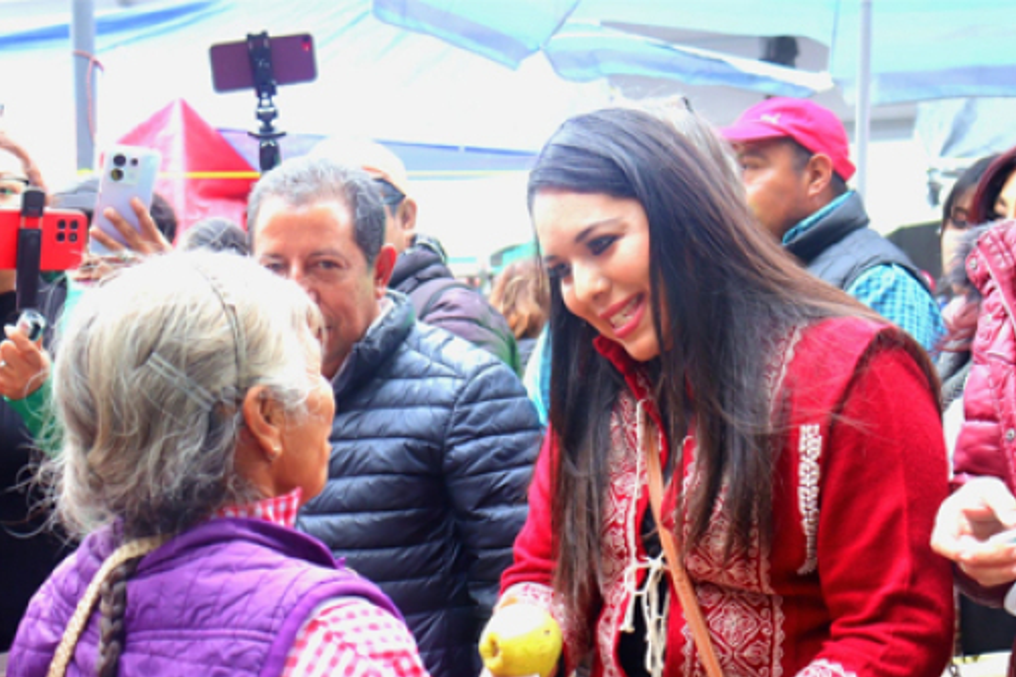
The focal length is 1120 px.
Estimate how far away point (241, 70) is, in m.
3.328
